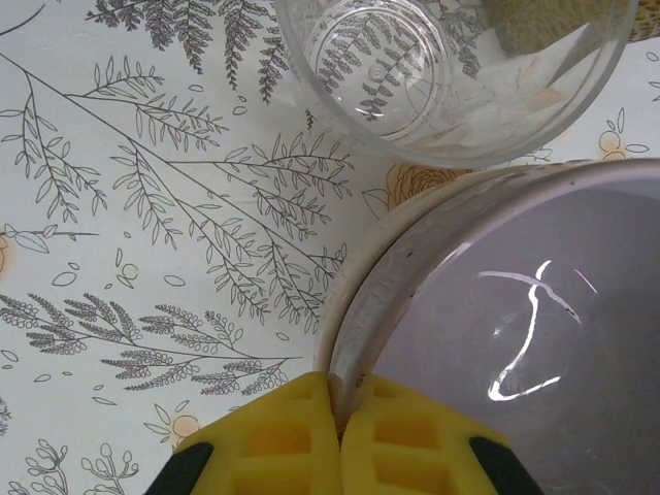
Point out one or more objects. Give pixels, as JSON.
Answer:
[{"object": "clear glass", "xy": [443, 72]}]

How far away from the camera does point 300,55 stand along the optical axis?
146 millimetres

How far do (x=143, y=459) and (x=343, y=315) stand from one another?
0.427ft

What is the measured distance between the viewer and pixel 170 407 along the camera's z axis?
16.1 cm

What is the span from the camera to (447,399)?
0.126 metres

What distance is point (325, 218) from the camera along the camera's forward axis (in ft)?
0.517

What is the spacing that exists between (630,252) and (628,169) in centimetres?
5.2

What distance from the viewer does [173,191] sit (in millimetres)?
149

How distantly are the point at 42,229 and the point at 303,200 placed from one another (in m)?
0.096

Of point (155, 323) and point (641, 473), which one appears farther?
point (155, 323)

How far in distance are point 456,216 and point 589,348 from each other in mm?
86

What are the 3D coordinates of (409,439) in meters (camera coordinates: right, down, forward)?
(0.014, 0.035, 0.072)

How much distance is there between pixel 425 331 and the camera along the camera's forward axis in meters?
0.119

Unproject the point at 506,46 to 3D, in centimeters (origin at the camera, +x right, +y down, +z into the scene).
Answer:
(6.8, -7.9, 15.6)

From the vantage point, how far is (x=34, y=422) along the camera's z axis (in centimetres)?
15.5

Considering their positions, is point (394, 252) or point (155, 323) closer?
point (394, 252)

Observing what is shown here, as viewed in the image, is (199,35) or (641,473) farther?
(199,35)

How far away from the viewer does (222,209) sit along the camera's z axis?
0.152 m
